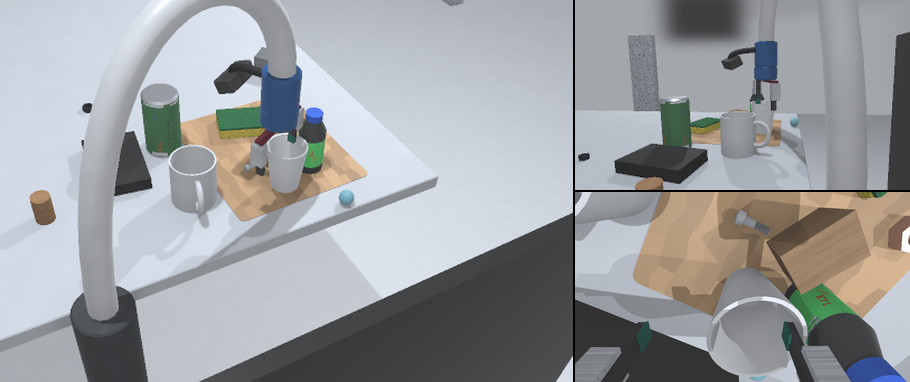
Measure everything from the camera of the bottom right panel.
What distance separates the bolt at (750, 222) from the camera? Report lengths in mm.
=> 168 mm
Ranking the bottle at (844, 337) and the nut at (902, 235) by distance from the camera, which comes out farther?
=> The nut
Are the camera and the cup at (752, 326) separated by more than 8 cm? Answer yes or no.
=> Yes
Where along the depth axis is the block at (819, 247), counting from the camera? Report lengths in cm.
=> 13 cm
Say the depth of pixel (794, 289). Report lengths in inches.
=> 8 in
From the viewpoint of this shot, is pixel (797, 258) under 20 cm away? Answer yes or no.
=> Yes
